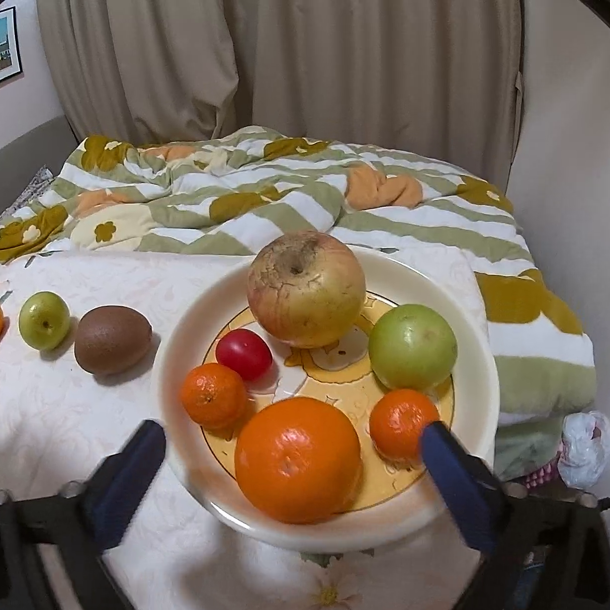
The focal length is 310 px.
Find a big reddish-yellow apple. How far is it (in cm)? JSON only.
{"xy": [306, 290], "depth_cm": 15.6}
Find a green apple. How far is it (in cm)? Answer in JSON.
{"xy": [412, 346], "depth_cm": 14.9}
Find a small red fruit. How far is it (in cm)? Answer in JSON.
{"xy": [243, 353], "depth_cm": 17.4}
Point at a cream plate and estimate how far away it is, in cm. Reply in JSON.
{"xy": [475, 347], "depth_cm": 16.3}
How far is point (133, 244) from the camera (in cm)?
65.3
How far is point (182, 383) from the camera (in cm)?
17.4
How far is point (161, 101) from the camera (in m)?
0.94
